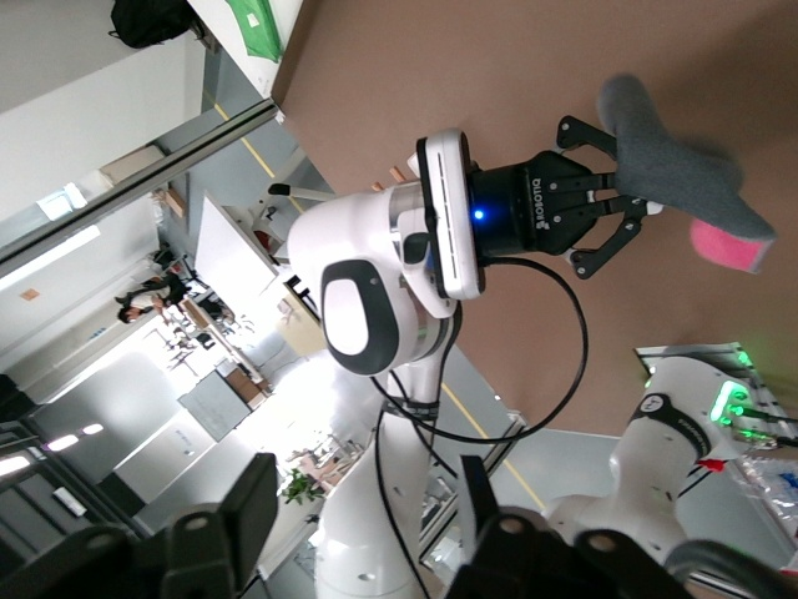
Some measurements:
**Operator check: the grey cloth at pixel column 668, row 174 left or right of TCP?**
right

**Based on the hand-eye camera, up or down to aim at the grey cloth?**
up

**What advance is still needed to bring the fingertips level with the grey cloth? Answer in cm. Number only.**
16.9

